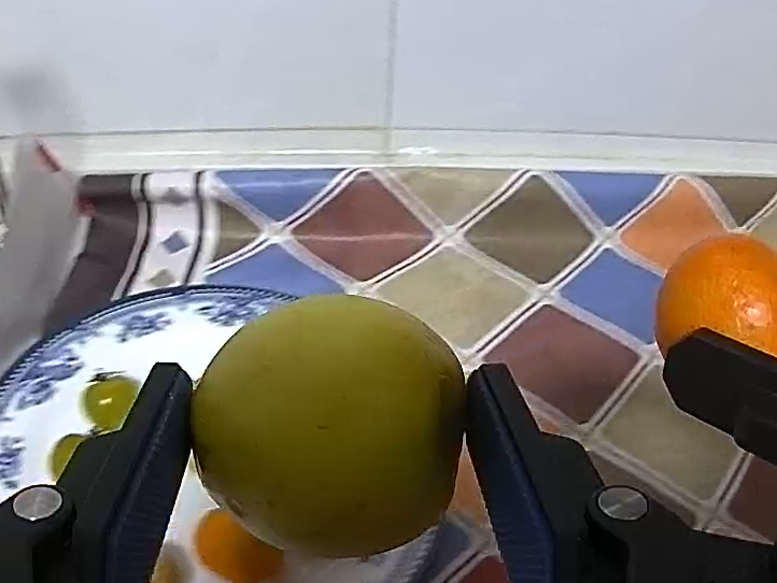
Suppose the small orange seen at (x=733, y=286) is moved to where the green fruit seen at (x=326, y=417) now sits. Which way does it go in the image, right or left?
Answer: left
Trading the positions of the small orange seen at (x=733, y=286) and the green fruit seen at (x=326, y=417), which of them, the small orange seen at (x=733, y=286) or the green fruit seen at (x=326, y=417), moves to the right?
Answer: the green fruit
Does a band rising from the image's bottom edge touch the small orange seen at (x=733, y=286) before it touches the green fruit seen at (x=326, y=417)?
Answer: no
